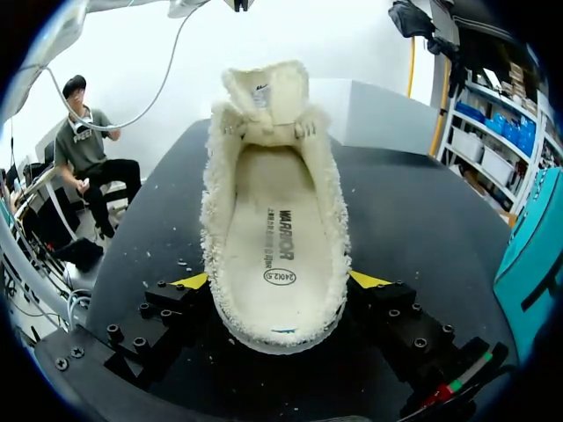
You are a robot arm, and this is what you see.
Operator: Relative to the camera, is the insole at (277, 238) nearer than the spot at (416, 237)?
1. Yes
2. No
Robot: 1
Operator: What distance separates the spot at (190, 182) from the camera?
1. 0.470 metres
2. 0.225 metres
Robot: 2
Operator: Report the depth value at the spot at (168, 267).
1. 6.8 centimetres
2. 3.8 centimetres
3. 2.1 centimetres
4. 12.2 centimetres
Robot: 4
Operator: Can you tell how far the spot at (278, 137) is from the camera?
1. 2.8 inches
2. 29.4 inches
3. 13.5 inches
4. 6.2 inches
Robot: 4
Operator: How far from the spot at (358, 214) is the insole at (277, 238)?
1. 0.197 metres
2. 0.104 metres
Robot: 2
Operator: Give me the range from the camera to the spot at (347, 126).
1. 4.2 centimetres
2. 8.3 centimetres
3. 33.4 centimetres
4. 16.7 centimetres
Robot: 3
